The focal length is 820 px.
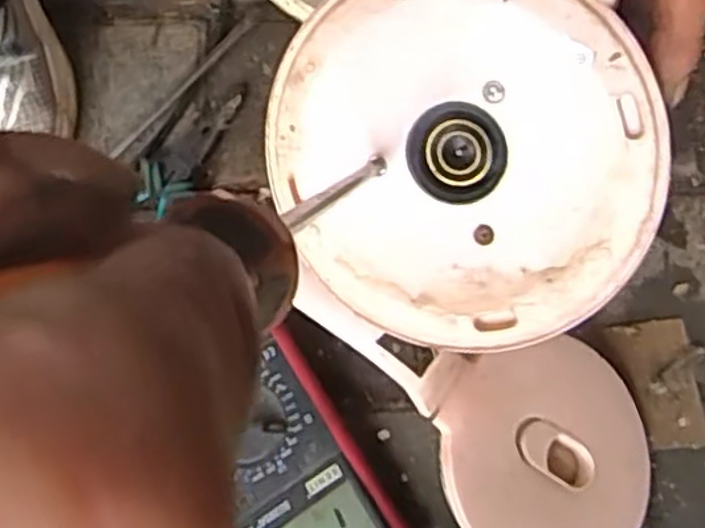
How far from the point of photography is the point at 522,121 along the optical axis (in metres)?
0.28

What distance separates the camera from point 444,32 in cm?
27.6

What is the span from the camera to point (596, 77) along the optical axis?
0.853 feet

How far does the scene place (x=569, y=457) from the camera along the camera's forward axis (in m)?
0.45

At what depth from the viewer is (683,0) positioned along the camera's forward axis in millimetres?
247

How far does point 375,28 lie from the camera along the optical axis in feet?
0.93

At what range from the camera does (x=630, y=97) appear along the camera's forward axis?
0.26 metres
